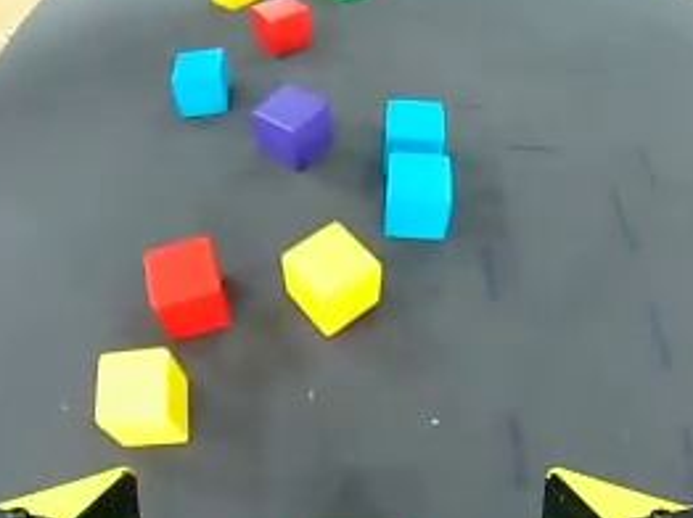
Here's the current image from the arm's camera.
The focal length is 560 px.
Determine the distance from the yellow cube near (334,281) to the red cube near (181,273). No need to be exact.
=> Around 6 cm.
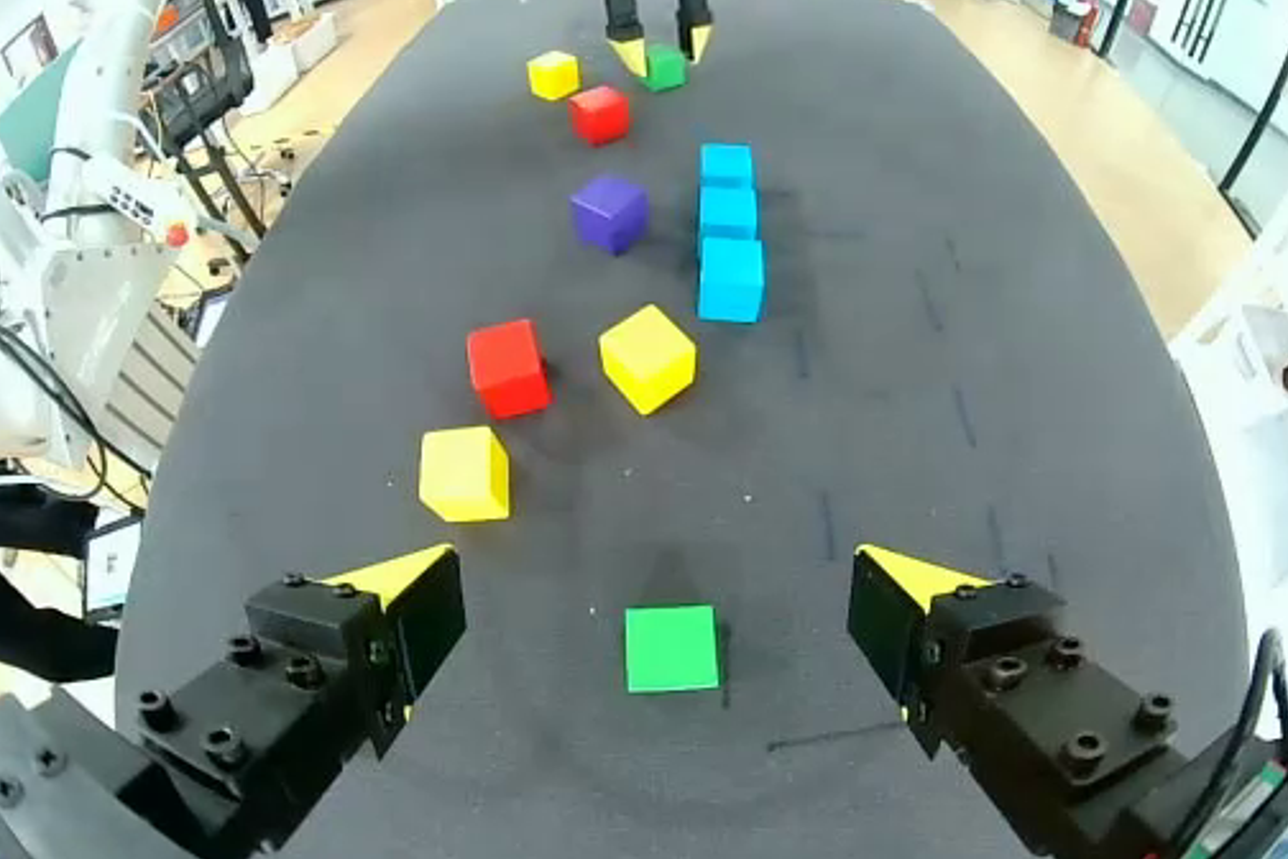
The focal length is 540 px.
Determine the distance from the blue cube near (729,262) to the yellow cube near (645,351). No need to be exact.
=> Around 7 cm.
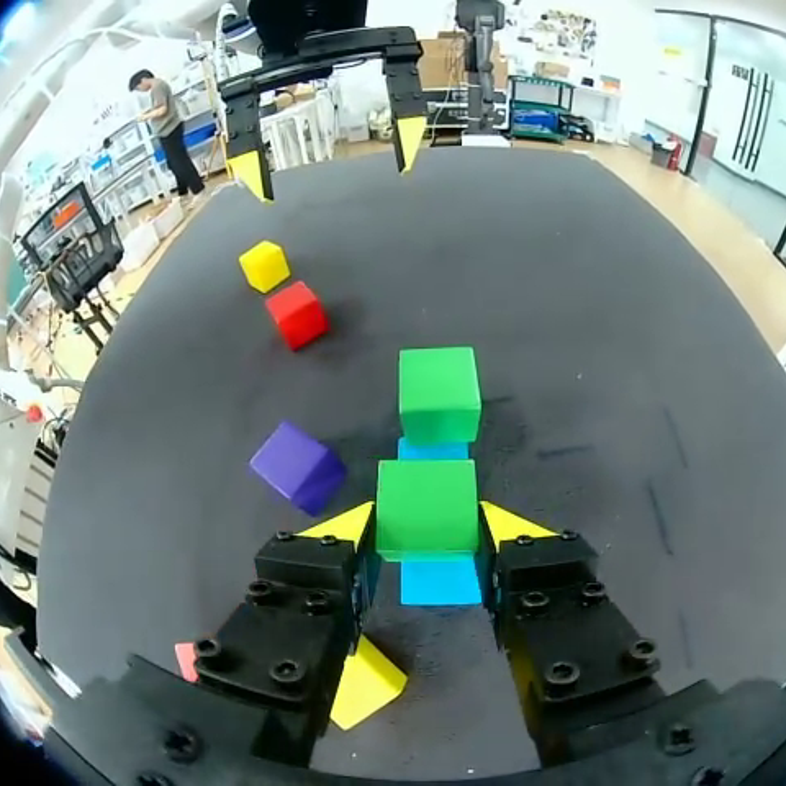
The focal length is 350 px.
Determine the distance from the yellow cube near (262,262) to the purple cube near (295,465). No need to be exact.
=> Around 19 cm.
